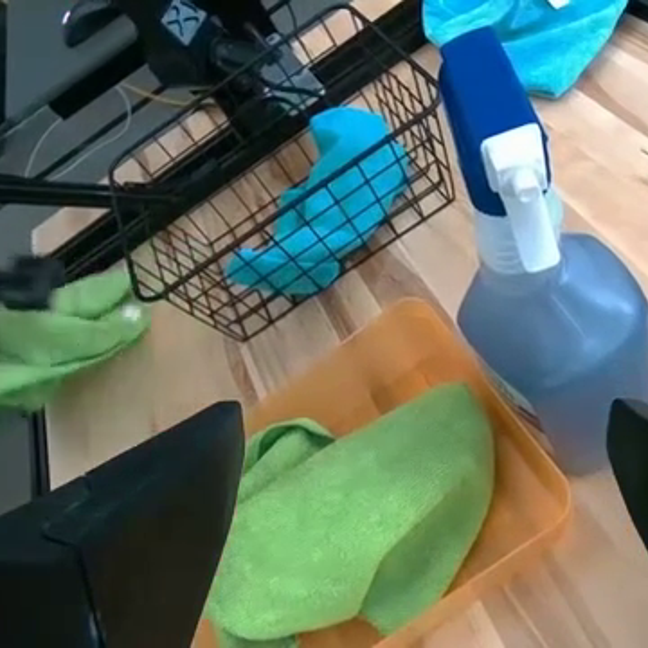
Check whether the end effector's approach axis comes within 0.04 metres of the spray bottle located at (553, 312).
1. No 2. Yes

1

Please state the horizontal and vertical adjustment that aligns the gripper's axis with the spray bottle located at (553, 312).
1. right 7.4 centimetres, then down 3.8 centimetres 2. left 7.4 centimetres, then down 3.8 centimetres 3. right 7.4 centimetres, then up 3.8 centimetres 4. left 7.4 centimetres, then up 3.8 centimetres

1

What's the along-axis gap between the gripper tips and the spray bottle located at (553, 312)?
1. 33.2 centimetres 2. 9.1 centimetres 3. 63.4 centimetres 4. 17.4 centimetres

4

